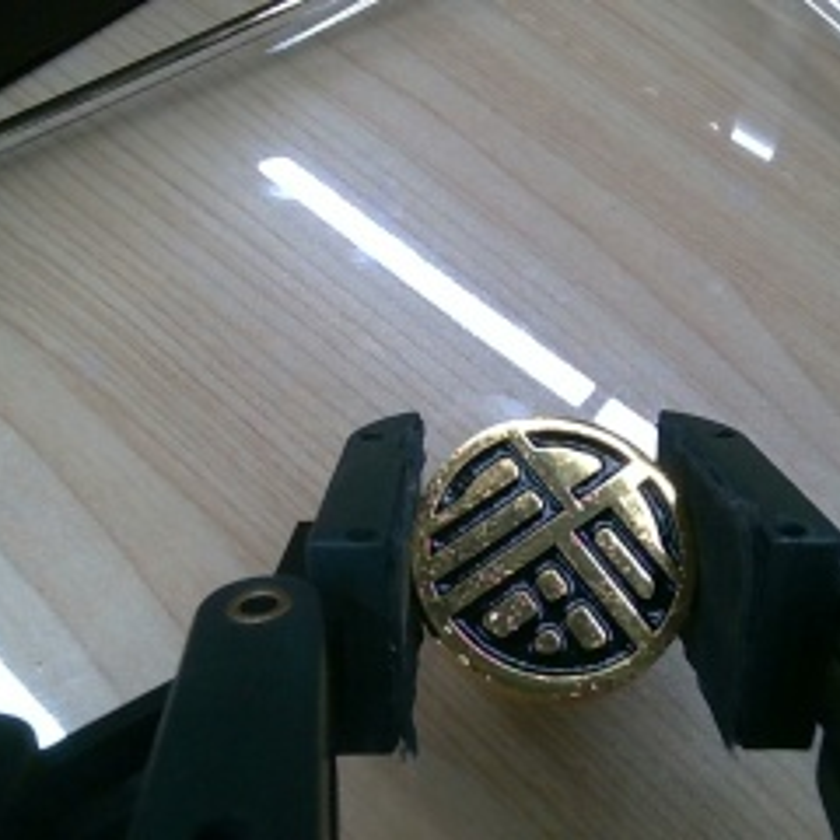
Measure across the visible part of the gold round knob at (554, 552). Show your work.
Physical size ≈ 3.0 cm
Endpoints: (554, 421), (554, 694)
Size in pixels = 694 − 421 = 273 px
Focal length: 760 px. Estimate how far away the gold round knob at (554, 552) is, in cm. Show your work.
Depth = focal length × physical size ÷ size in pixels = 760 × 3.0 ÷ 273 = 8.4 cm
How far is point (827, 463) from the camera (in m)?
0.133
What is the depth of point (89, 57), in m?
0.157
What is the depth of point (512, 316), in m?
0.140
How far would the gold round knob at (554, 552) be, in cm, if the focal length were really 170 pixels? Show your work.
Depth = focal length × physical size ÷ size in pixels = 170 × 3.0 ÷ 273 = 1.9 cm
